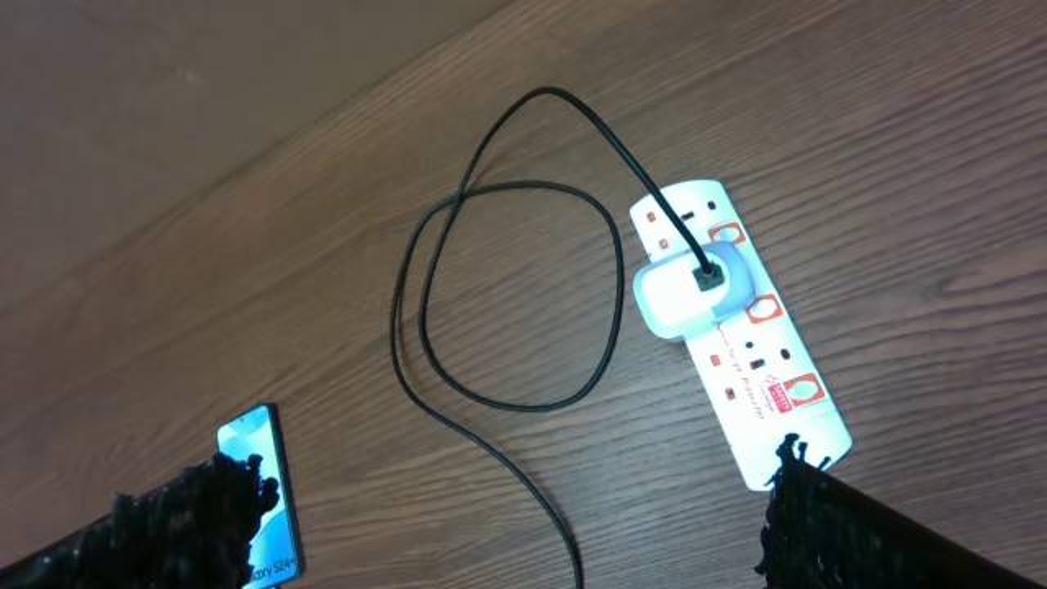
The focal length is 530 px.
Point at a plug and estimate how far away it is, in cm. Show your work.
Position in the image: (689, 300)
Edge pixels: (641, 313), (748, 268)
Apparent size = √((748 - 641)² + (313 - 268)²) = 116 px
Real size ≈ 6.9 cm
Distance = focal length × real size / apparent size = 530 × 6.9 / 116 = 31.5 cm
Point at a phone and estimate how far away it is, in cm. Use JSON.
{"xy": [249, 436], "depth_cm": 50.5}
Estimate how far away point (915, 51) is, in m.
0.354
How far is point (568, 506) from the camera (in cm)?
38.1
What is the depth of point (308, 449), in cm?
48.6
